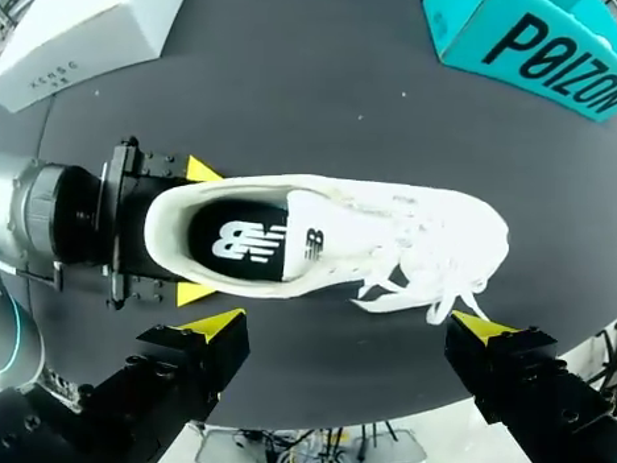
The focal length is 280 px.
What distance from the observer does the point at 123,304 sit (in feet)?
0.657

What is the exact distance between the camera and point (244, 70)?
265 millimetres

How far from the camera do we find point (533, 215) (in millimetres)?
262

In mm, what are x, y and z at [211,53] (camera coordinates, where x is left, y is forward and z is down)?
(122, 266, -204)

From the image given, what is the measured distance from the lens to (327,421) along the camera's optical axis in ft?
0.783

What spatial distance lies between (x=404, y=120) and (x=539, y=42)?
0.674 feet

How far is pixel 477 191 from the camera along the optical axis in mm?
262

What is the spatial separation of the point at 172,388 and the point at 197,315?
209 millimetres

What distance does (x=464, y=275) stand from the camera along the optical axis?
0.209 metres

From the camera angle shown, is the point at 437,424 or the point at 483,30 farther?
the point at 437,424

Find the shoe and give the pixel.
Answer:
[335, 238]

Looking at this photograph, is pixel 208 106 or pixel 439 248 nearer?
pixel 439 248

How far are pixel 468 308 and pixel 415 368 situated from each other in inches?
3.33

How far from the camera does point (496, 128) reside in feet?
0.883

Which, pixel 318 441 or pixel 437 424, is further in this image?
pixel 437 424

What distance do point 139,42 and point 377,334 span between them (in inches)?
16.24

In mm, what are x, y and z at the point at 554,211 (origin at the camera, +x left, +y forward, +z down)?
(-324, 264, -22)

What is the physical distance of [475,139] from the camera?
0.875 ft

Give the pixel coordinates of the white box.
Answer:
(98, 17)
